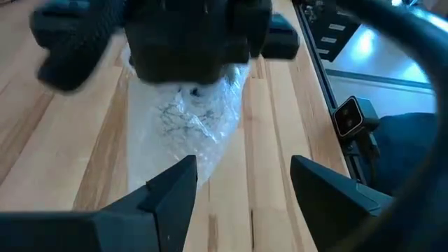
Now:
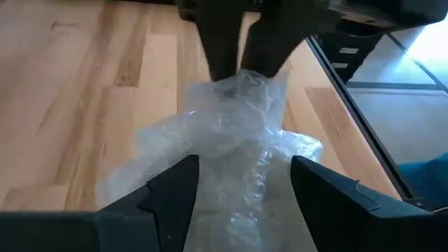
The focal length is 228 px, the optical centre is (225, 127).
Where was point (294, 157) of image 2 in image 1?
on the gripper
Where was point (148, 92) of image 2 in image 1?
hidden
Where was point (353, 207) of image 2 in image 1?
on the gripper
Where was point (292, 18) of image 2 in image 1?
moved
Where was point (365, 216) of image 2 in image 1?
on the gripper
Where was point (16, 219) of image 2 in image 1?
on the gripper
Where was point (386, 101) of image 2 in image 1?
[388, 99]
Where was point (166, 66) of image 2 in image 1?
hidden
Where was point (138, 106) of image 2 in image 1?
hidden
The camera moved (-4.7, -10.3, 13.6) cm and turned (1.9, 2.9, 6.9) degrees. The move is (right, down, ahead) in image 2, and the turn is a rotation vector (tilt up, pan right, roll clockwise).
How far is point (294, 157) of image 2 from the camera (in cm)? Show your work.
Match in image 1: it moves with the camera, so can't triangulate
Estimated depth ≈ 10.3 cm
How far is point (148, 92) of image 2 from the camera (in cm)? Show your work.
Match in image 1: hidden, so can't triangulate
Estimated depth ≈ 26.6 cm
